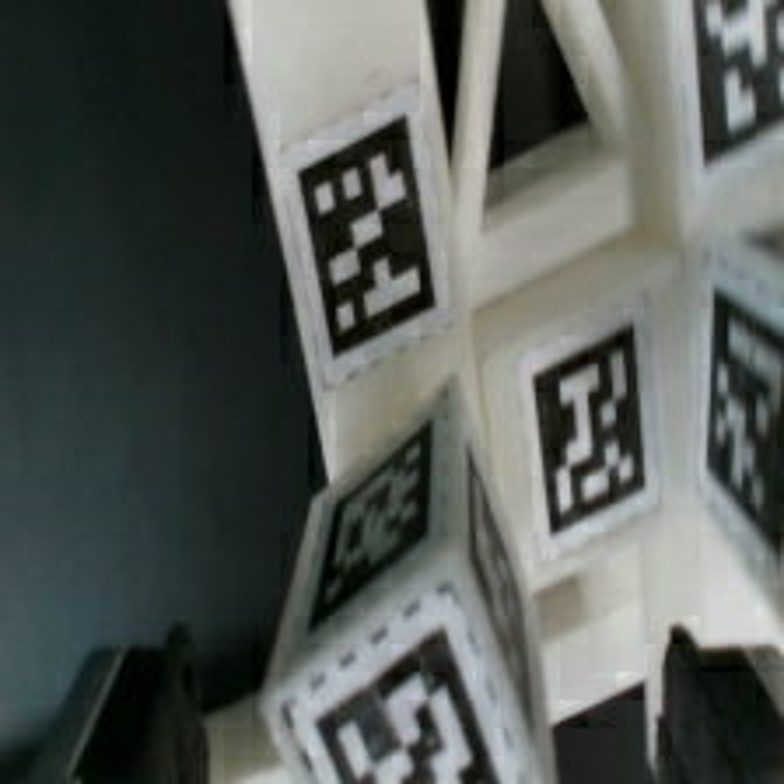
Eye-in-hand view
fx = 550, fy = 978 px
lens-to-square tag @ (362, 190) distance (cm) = 10
